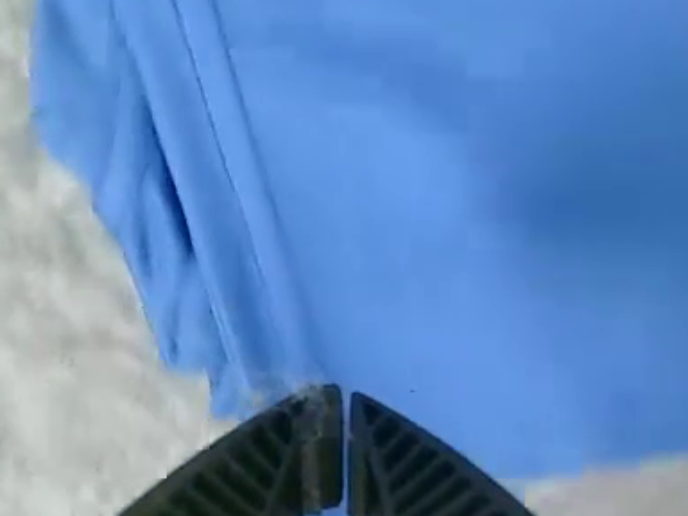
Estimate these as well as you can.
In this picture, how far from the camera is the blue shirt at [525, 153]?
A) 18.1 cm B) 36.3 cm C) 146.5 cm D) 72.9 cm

A

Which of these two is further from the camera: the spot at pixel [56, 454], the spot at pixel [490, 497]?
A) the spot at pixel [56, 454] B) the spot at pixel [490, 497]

A

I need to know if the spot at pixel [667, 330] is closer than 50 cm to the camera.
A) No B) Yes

B

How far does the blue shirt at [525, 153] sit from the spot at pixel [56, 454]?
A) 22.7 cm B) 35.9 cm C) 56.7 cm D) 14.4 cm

D

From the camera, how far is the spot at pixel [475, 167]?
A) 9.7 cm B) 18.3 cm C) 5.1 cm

B

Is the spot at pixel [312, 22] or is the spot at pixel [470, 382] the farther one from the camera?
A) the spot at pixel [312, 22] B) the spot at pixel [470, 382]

B

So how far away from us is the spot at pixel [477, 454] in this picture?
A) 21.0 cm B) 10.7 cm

A

